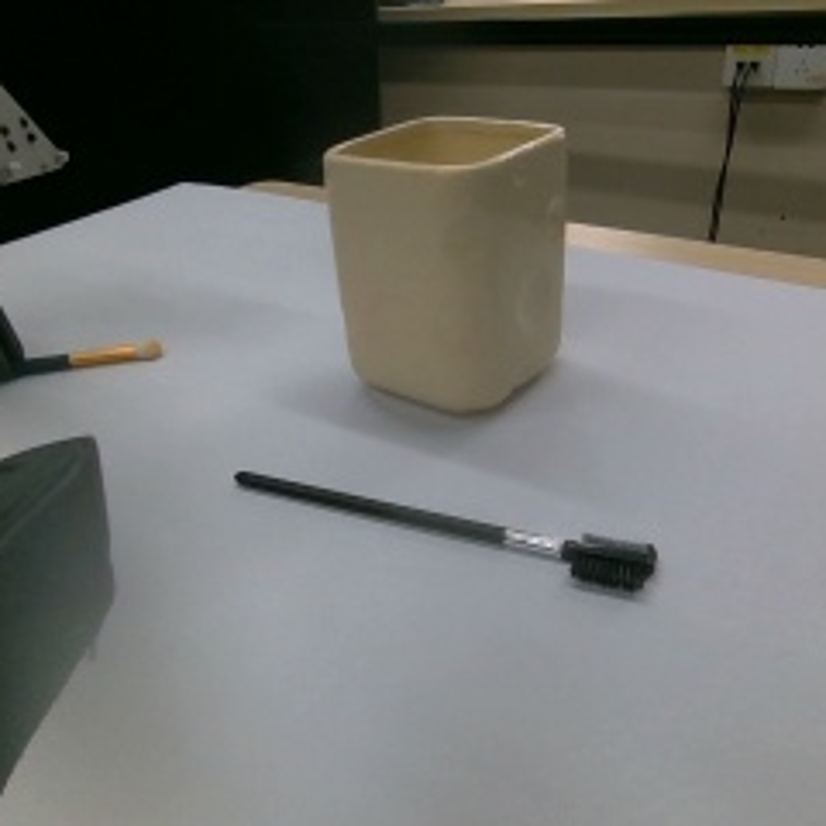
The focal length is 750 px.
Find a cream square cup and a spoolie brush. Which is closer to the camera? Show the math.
Cream square cup: at (445, 184), depth ≈ 27.1 cm
Spoolie brush: at (614, 562), depth ≈ 24.0 cm
Comparison: 24.0 < 27.1
Answer: spoolie brush
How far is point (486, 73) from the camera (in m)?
1.60
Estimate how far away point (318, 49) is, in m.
1.30
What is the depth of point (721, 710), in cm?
19.7
